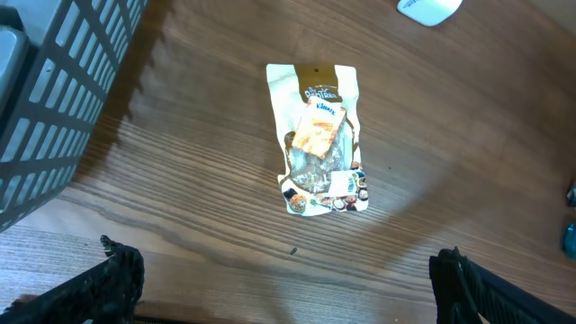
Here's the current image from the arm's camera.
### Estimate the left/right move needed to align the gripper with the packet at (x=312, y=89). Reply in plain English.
About 3.4 centimeters to the right, I think.

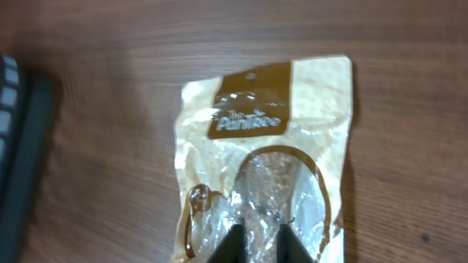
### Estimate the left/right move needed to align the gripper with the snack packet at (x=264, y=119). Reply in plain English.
About 0.2 centimeters to the right, I think.

